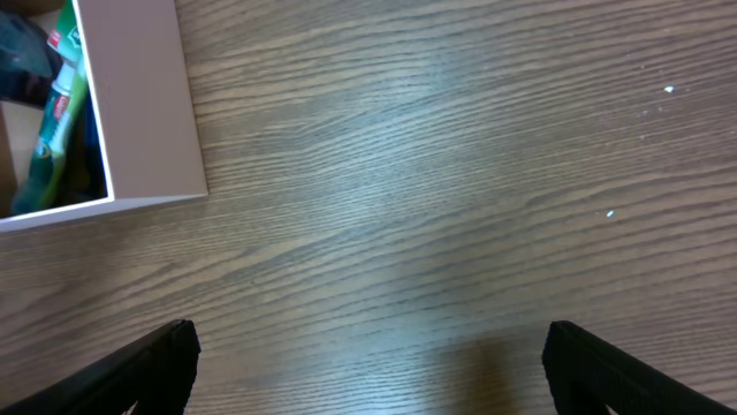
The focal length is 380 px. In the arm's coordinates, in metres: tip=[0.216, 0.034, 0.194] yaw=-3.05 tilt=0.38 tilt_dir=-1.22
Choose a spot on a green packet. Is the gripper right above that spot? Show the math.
Green packet: pixel (65, 40)
Spot straight below the gripper: (392, 234)
Gap right in the image ≈ -0.257 m
Gap up in the image ≈ 0.151 m
Image right, in the arm's axes = (cos(yaw), sin(yaw)) = (cos(-3.05), sin(-3.05)) = (-0.996, -0.091)
Image up, in the arm's axes = (-sin(yaw), cos(yaw)) = (0.091, -0.996)
Move = gap right × image right + gap up × image up = -0.257 × (-0.996, -0.091) + 0.151 × (0.091, -0.996) = (0.270, -0.127) m
New position = tip + move = (0.216, 0.034) + (0.270, -0.127) = (0.486, -0.093) m
Distance to move = √(0.270² + (-0.127)²) = 0.298 m
Lined up (within 0.02 m)? 0.298 ≥ 0.02, so no
